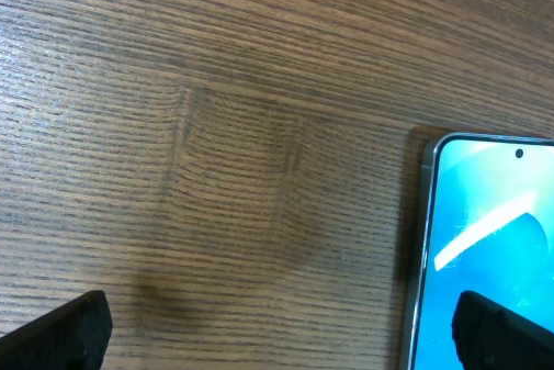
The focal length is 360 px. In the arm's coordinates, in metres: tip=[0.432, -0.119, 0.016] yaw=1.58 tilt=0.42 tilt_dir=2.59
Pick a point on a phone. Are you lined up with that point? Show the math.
Phone: pixel (506, 183)
Going straight down, the gripper lands at: (264, 275)
Offset right in the picture ≈ 0.089 m
Offset up in the picture ≈ 0.031 m
Picture right, in the arm's axes = (cos(yaw), sin(yaw)) = (cos(1.58), sin(1.58)) = (-0.009, 1.000)
Picture up, in the arm's axes = (-sin(yaw), cos(yaw)) = (-1.000, -0.009)
Move = offset right × picture right + offset up × picture up = 0.089 × (-0.009, 1.000) + 0.031 × (-1.000, -0.009) = (-0.032, 0.089) m
Target = tip + move = (0.432, -0.119) + (-0.032, 0.089) = (0.400, -0.030) m
Distance to move = √((-0.032)² + 0.089²) = 0.095 m
Lined up (within 0.02 m)? 0.095 ≥ 0.02, so no
